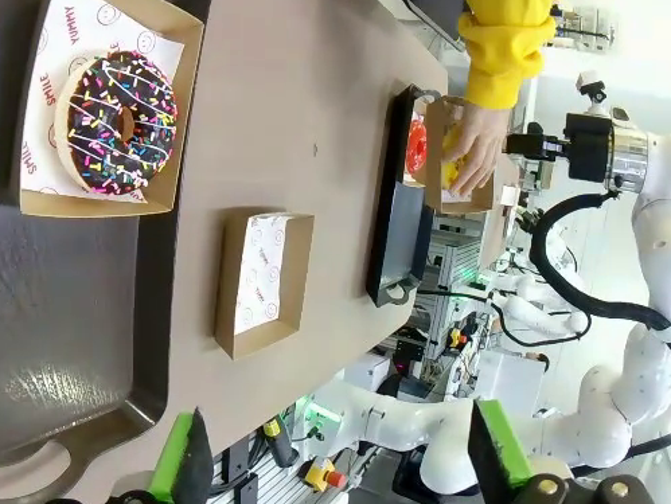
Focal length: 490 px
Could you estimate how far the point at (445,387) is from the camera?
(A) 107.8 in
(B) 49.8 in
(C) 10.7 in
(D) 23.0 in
(A) 107.8 in
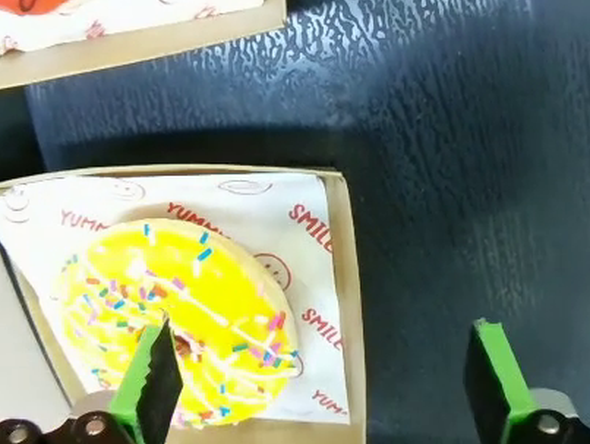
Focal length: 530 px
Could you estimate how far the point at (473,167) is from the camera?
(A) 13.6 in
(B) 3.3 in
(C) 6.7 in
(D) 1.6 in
(C) 6.7 in
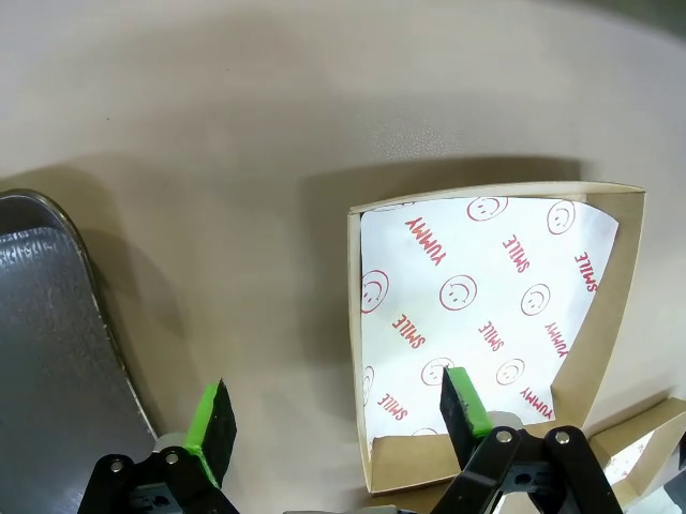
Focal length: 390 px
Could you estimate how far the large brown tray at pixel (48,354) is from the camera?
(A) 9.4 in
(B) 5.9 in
(B) 5.9 in
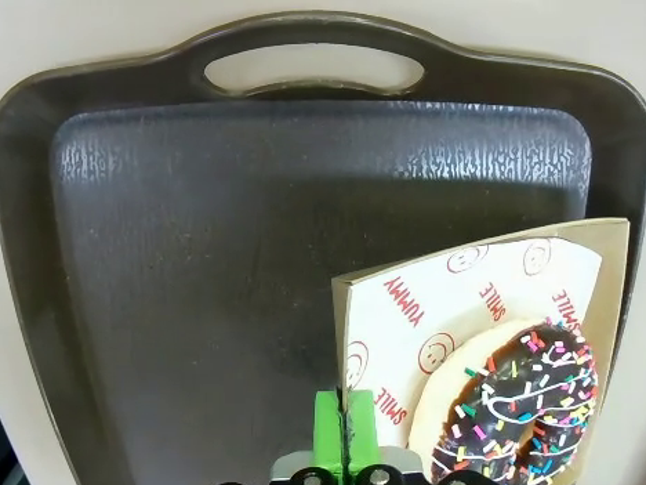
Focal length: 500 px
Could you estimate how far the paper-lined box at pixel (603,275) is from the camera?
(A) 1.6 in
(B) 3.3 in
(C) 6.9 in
(C) 6.9 in
